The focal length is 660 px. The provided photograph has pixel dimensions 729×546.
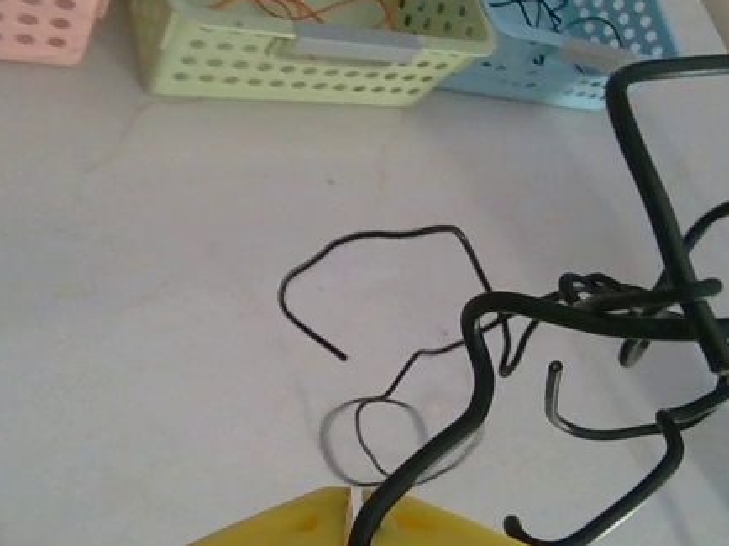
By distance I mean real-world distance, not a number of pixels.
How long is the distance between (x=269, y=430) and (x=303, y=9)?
0.282 meters

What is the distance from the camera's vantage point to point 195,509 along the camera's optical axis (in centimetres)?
30.5

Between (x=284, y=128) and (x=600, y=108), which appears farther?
(x=600, y=108)

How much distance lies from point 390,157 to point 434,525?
0.383 meters

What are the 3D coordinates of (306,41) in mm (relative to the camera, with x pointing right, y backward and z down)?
(-30, -335, -118)

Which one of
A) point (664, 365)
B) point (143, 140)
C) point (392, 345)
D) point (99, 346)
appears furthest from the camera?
point (664, 365)

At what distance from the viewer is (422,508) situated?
0.279ft

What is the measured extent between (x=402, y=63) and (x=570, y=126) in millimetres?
218

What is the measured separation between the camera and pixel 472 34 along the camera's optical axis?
421 millimetres

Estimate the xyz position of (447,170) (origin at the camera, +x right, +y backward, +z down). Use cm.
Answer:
(5.8, -46.9, -7.2)

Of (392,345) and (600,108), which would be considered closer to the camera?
(392,345)

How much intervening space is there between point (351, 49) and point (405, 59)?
0.132ft

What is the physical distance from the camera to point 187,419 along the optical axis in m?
0.318

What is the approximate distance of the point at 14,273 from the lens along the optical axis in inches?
11.87

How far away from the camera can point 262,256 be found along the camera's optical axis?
371 millimetres

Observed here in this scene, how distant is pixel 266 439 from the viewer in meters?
0.334

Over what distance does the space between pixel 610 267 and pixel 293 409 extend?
0.978 feet

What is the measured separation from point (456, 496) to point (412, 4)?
331 millimetres

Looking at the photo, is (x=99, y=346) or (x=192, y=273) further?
(x=192, y=273)

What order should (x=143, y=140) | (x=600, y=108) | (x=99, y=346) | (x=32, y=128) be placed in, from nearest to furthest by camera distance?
1. (x=99, y=346)
2. (x=32, y=128)
3. (x=143, y=140)
4. (x=600, y=108)

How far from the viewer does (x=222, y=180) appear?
0.375 metres

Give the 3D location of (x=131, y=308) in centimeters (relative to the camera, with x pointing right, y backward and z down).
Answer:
(-11.5, -32.3, 1.7)

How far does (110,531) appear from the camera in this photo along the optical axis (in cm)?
28.4
